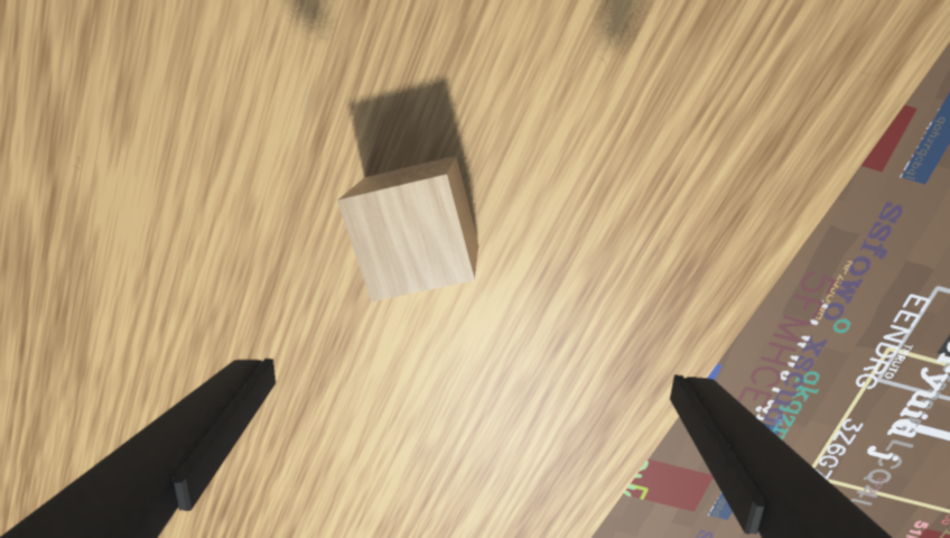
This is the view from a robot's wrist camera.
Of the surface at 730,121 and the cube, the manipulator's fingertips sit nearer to the cube.
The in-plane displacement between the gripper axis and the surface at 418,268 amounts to 0.019 m to the left and 0.002 m up.
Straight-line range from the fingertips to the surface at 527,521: 0.168 m.
